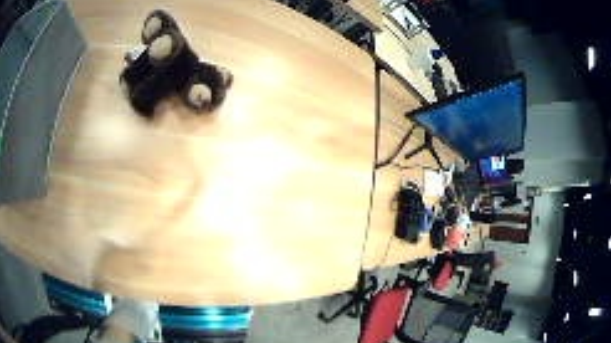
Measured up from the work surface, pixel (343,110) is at 0.0 centimeters.
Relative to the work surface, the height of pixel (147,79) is 4.0 centimeters.
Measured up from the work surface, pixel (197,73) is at 7.9 centimeters.
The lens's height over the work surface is 35.5 centimeters.
